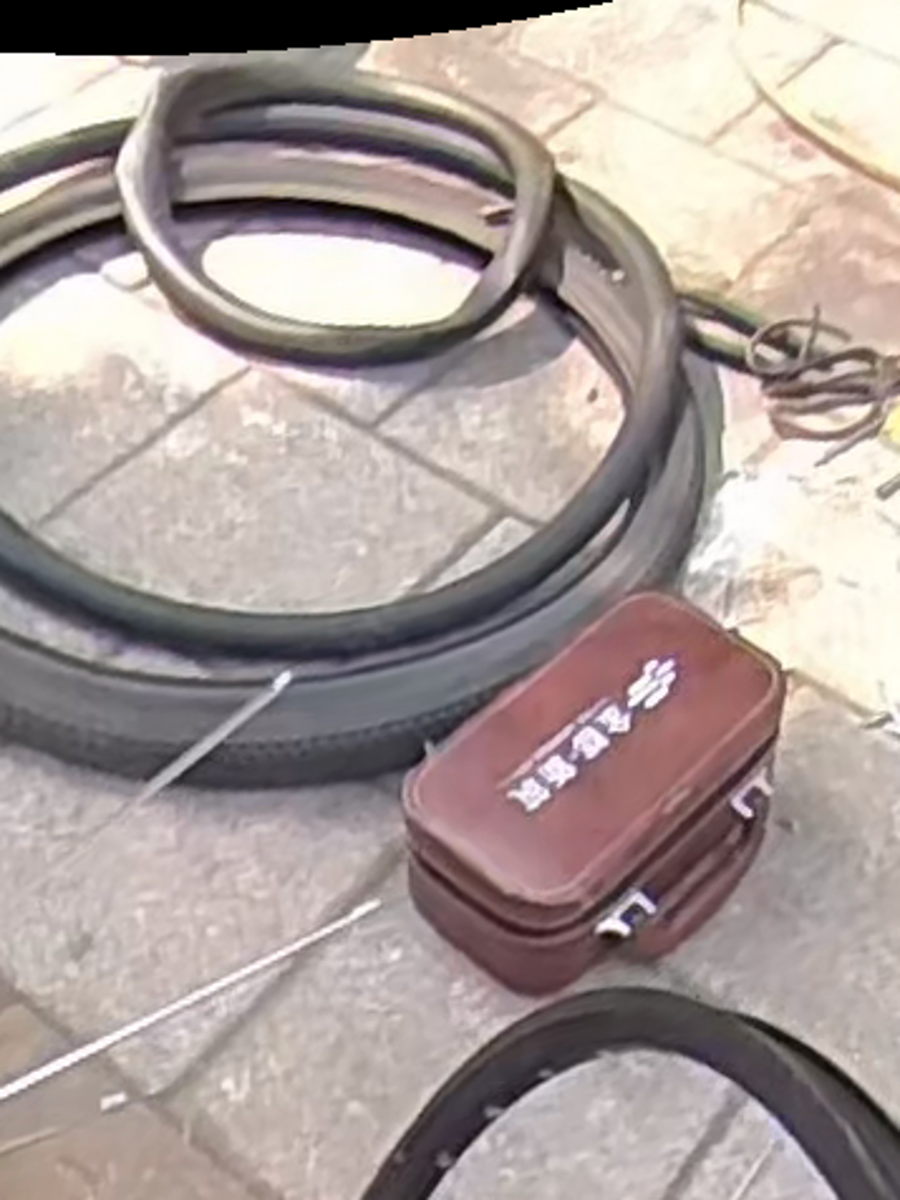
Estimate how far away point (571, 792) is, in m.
0.969
